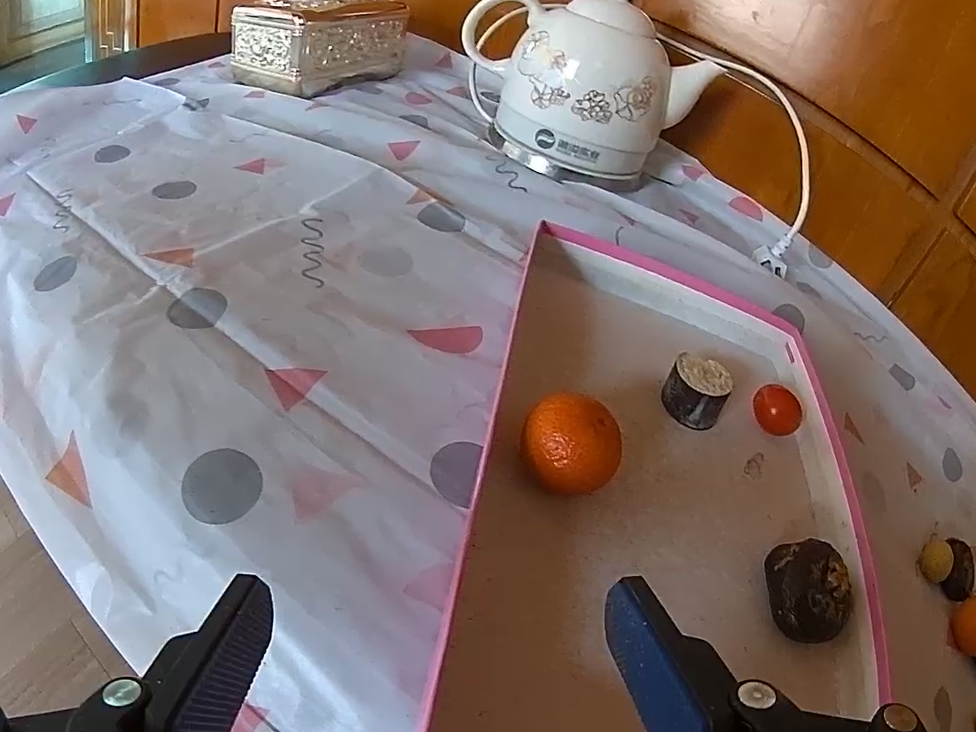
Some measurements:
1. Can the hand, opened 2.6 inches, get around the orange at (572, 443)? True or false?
True
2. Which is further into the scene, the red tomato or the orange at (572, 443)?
The red tomato
